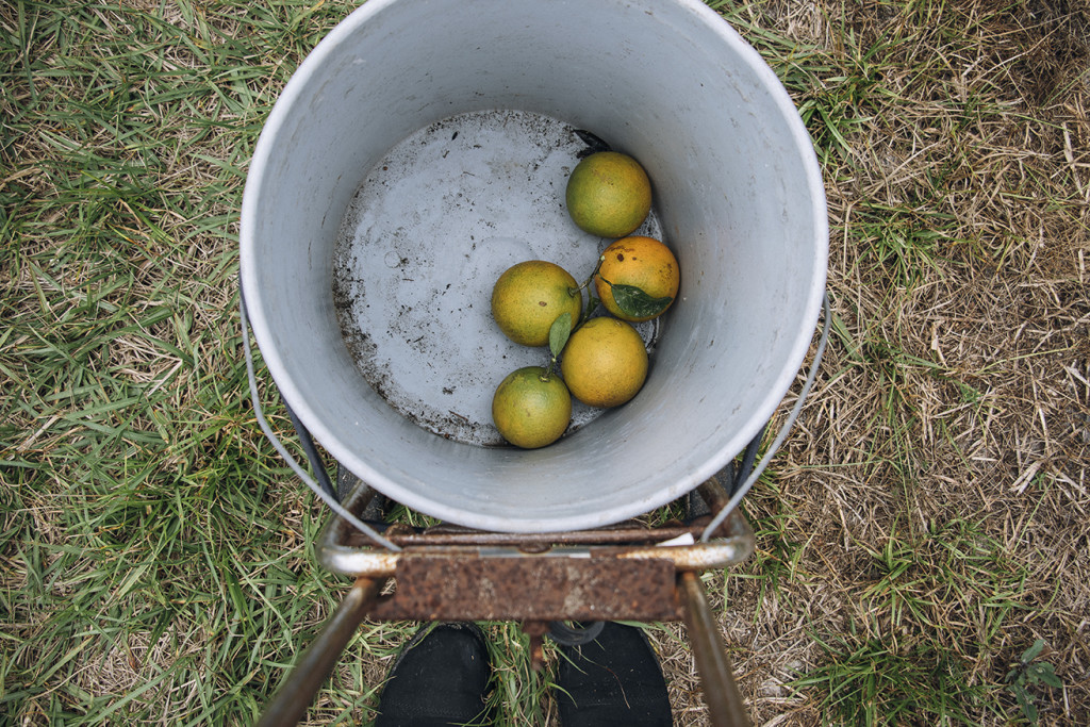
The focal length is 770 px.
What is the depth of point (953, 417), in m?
0.895
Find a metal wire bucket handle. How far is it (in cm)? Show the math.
Pixel: (392, 546)
Opposite edges: (274, 442), (788, 433)
Size in the image = √((788 − 274)² + (442 − 433)²) = 514 px
Actual size ≈ 35.6 cm
Depth = focal length × actual size ÷ size in the image = 770 × 35.6 ÷ 514 = 53.3 cm
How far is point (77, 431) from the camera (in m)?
0.848
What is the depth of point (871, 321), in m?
0.878
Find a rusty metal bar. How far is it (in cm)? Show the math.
Pixel: (530, 590)
Opposite edges: (375, 602), (676, 590)
Size in the image = √((676 − 375)² + (602 − 590)²) = 301 px
Actual size ≈ 19.0 cm
Depth = focal length × actual size ÷ size in the image = 770 × 19.0 ÷ 301 = 48.6 cm
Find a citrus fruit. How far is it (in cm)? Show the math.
Pixel: (533, 300)
Opposite edges: (496, 321), (574, 278)
Size in the image = √((574 − 496)² + (321 − 278)²) = 89 px
Actual size ≈ 7.7 cm
Depth = focal length × actual size ÷ size in the image = 770 × 7.7 ÷ 89 = 66.6 cm
